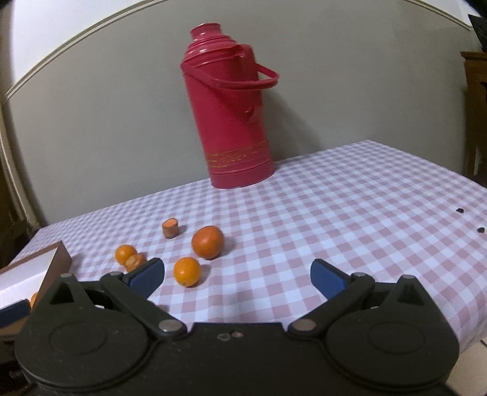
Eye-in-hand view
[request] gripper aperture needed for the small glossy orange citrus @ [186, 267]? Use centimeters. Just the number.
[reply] 2.9
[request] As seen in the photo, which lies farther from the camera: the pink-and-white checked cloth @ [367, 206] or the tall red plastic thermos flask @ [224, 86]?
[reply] tall red plastic thermos flask
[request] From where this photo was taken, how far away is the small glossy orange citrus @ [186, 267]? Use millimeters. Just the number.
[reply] 232
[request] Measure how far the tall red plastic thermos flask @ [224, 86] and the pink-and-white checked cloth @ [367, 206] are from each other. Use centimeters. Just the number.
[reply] 29.5
